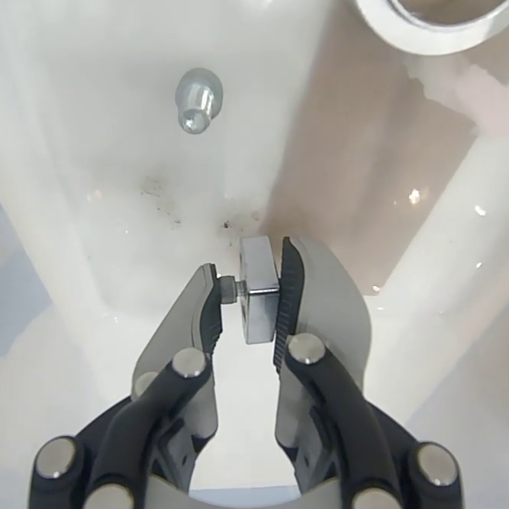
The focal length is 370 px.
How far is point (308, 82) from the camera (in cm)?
10.1
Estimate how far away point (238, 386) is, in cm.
23.1
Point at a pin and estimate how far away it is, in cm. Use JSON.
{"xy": [197, 98], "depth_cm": 9.8}
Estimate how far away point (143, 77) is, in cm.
9.6
